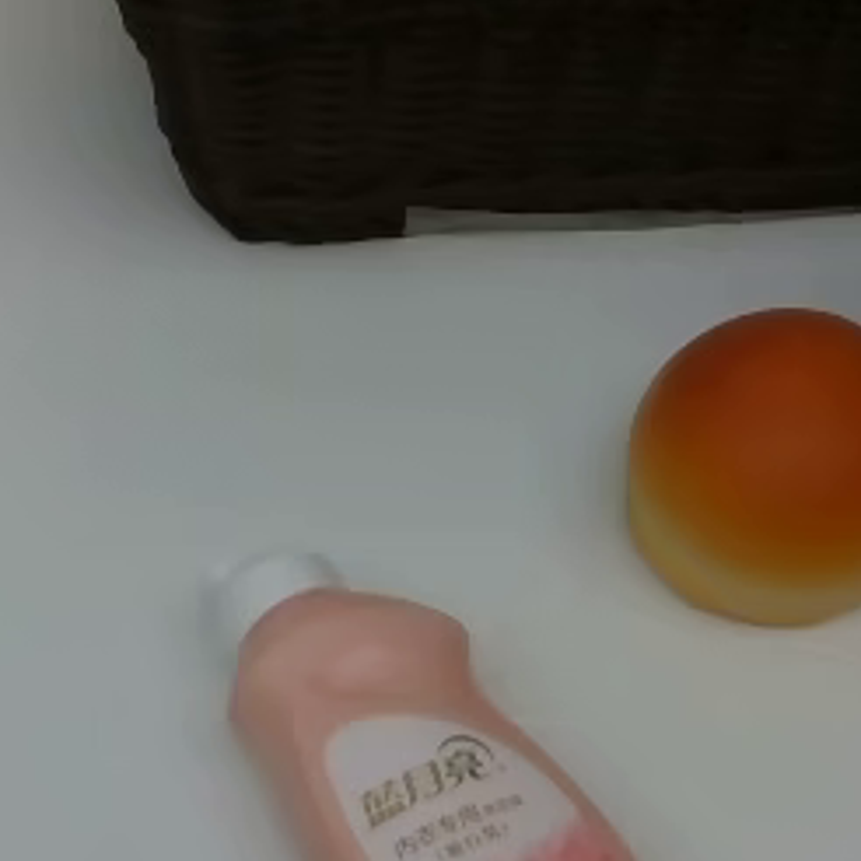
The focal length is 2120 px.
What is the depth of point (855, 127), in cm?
53.1
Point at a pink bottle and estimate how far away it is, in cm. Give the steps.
Location: (435, 848)
Edges: (302, 849), (512, 723)
Size in the image = sqrt((512 - 302)^2 + (849 - 723)^2) = 245 px
True size: about 5.0 cm
Distance from the camera = focal length * true size / size in the image = 2120 * 5.0 / 245 = 43.3 cm
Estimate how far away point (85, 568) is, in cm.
48.6
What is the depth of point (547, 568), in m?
0.488
